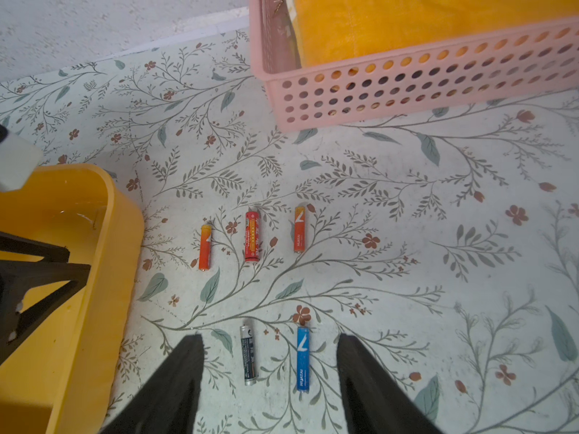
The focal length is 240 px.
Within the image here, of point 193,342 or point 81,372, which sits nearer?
point 193,342

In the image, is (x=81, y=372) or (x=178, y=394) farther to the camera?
(x=81, y=372)

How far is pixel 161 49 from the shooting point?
0.368 m

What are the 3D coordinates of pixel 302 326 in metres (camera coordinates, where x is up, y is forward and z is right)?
(-0.091, 0.219, 0.010)

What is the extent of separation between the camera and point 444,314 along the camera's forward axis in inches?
8.41

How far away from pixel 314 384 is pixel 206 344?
9.9 cm

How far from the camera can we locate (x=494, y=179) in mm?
248

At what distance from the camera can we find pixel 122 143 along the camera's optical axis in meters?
0.310

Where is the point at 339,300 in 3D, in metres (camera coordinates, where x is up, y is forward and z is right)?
(-0.069, 0.223, 0.043)

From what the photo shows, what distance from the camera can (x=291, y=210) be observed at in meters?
0.256

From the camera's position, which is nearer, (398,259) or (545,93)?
(398,259)

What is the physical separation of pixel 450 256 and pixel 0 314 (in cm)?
32.0

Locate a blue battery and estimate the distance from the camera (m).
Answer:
[301,358], 0.205 m

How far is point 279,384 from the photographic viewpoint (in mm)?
205

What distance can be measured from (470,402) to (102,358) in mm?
293

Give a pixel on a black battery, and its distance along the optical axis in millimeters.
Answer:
(247, 355), 206 millimeters

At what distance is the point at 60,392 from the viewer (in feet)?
0.522

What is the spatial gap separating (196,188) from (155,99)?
0.163 m

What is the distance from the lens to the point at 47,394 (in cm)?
21.3

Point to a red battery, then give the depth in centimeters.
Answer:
[253,235], 23.7 centimeters
